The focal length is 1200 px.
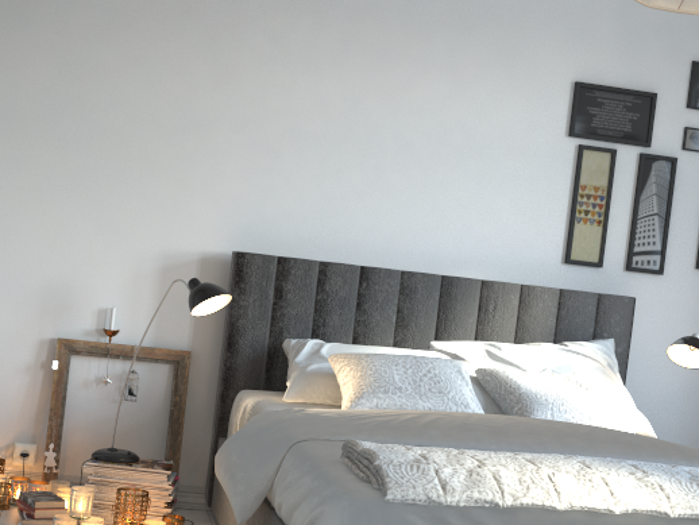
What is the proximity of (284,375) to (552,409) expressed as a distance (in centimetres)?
108

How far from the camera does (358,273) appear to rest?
4750 mm

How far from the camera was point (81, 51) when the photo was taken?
4.65 meters

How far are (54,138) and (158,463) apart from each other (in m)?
1.33

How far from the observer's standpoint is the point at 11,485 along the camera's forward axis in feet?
14.3

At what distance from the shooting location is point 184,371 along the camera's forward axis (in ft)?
15.5

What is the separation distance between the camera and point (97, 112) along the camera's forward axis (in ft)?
15.3

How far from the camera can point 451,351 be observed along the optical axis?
4.67 meters

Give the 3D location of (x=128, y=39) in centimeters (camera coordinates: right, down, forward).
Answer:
(-87, -88, 469)

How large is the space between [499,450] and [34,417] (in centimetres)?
201

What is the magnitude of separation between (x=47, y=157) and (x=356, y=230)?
1271 millimetres

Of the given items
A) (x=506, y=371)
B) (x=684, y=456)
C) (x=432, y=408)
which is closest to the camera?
(x=684, y=456)

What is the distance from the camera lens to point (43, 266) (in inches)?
183

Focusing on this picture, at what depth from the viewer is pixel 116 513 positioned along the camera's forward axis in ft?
13.1

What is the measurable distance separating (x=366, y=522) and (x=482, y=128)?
2.65 metres

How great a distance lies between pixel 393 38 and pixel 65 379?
6.26ft

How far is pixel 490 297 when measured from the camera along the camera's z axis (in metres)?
4.87

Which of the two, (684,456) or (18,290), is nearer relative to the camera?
(684,456)

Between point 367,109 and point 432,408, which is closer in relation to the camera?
point 432,408

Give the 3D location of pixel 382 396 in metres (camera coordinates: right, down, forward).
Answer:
(0.11, 0.45, 4.04)

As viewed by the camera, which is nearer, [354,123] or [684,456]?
[684,456]

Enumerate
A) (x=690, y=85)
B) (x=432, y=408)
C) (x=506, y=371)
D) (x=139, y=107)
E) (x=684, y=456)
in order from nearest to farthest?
(x=684, y=456) < (x=432, y=408) < (x=506, y=371) < (x=139, y=107) < (x=690, y=85)

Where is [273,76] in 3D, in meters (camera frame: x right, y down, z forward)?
(-0.31, -0.75, 4.82)
